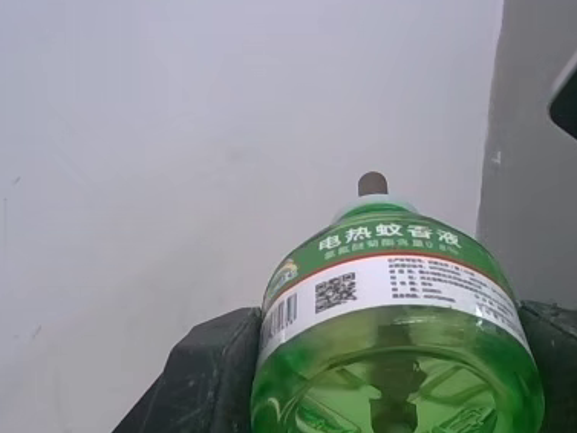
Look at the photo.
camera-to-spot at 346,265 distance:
0.087 m.
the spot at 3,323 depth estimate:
0.225 m.
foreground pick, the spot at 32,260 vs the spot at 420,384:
The spot at 420,384.
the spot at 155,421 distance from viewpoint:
0.067 m.
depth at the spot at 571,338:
0.075 m.
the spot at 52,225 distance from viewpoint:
0.235 m.
